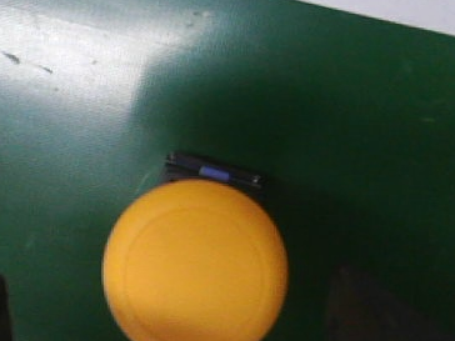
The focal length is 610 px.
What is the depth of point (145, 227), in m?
0.128
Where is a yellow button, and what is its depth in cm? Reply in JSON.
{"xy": [195, 267], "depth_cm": 12.7}
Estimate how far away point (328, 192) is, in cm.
19.7
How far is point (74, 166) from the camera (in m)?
0.200
